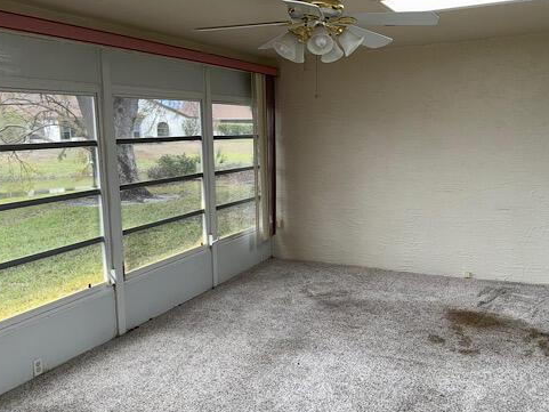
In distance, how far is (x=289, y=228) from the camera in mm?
6214

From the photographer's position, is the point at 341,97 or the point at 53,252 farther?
the point at 341,97

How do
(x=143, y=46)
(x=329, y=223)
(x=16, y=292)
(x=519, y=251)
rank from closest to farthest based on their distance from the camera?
(x=16, y=292)
(x=143, y=46)
(x=519, y=251)
(x=329, y=223)

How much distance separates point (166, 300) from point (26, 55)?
236cm

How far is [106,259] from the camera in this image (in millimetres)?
3942

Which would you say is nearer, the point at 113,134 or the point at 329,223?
the point at 113,134

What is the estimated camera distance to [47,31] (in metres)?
3.18

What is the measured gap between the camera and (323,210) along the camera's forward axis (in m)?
5.94

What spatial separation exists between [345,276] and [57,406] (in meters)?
3.28

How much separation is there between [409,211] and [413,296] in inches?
43.2

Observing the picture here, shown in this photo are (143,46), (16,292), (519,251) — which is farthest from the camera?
(519,251)

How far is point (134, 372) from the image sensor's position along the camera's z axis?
338 centimetres

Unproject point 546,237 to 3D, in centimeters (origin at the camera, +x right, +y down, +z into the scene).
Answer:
(279, 33, 484)

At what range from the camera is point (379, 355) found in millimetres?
3507

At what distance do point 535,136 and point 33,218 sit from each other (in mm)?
4558

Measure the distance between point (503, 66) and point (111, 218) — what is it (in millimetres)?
4014

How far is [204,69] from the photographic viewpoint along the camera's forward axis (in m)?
4.89

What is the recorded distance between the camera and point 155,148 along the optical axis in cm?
442

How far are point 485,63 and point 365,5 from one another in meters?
2.21

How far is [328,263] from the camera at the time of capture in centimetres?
600

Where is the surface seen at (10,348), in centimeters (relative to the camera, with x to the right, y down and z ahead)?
(-171, 93, 320)

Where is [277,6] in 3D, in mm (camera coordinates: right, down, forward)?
(26, -1377, 3336)
